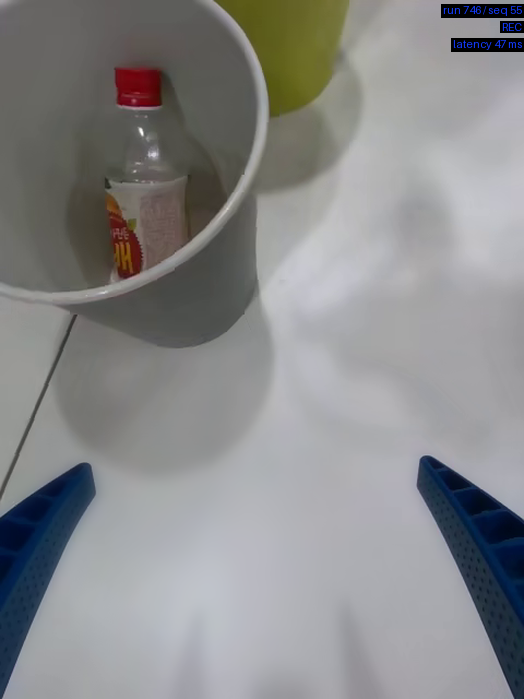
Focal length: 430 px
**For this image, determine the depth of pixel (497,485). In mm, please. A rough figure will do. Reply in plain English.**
Pixel (497,485) appears at a camera distance of 390 mm.

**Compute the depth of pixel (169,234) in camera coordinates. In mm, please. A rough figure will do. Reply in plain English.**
In this image, the depth of pixel (169,234) is roughly 328 mm.

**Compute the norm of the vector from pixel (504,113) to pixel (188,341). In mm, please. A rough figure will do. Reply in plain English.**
The actual distance between pixel (504,113) and pixel (188,341) is close to 413 mm.

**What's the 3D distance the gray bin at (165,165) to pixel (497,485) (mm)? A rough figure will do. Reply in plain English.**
The gray bin at (165,165) and pixel (497,485) are 395 mm apart.

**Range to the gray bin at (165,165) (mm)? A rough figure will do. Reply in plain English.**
Looking through the camera, the gray bin at (165,165) is about 317 mm away.

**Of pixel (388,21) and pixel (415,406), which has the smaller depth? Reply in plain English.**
Of pixel (388,21) and pixel (415,406), the lower depth value goes to pixel (415,406).

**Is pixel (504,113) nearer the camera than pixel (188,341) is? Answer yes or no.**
No

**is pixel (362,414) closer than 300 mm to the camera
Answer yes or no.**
No

